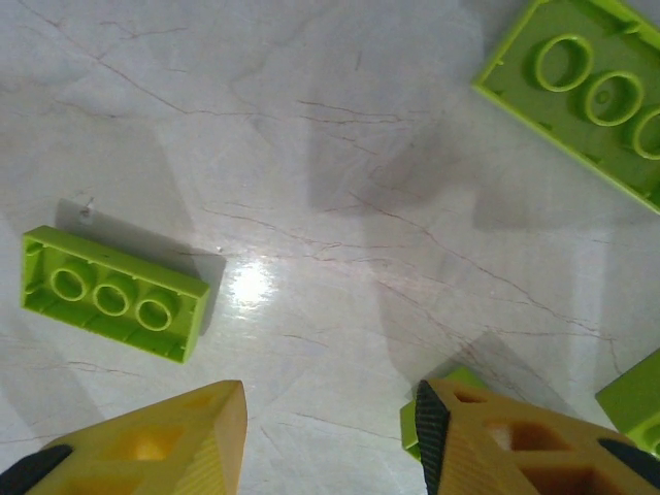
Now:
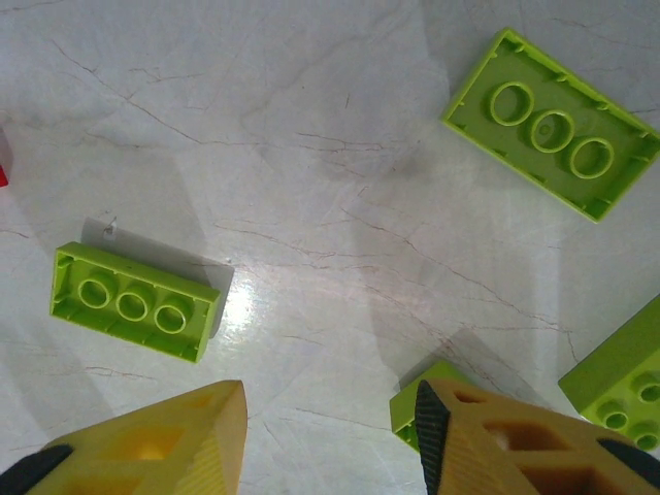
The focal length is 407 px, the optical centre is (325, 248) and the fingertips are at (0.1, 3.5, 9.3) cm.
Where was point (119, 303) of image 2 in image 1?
[96, 296]
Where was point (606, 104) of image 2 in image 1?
out of view
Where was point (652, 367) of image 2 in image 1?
out of view
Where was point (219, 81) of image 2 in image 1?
[204, 38]
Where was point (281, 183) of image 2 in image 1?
[278, 160]
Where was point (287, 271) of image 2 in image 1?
[286, 263]
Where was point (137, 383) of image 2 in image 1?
[124, 380]
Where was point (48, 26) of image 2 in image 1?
out of view
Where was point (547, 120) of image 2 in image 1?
[606, 84]
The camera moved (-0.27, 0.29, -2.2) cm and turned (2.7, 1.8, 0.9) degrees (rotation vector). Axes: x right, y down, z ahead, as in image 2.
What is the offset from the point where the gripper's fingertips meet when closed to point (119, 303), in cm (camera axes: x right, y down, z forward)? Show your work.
Match in image 1: (96, 296)
Lens distortion: small
With the camera's turn undone = (96, 296) rotated by (-2.7, -1.8, -0.9) degrees = (78, 320)
Disparity in x = 78 - 119 = -41 px
Pixels from centre = 78 - 325 = -247 px
Depth = (focal length × move right - pixels from centre × move ahead) / disparity = (407 × (-0.27) - (-247) × (-2.2)) / (-41) = (-109.89 - 543.4) / (-41) = -653.29 / (-41) = 15.9 cm
Right of the camera = (x - centre x) × depth / focal length = (119 - 325) × 15.9 / 407 = -8.0 cm
Down from the camera = (y - centre y) × depth / focal length = (303 - 248) × 15.9 / 407 = 2.1 cm
Offset = (right, down, depth) - fingertips = (-8.0, 2.1, 15.9) - (0.1, 3.5, 9.3) = (-8.1, -1.4, 6.6) cm
Between the fingers? no
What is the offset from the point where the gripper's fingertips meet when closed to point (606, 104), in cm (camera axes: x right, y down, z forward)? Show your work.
Match in image 1: out of view, so can't triangulate
Depth by eye ≈ 12.2 cm
Right of the camera ≈ 8.6 cm
Down from the camera ≈ -4.4 cm
Offset = (right, down, depth) - fingertips = (8.6, -4.4, 12.2) - (0.1, 3.5, 9.3) = (8.5, -7.9, 2.9) cm
Between the fingers? no
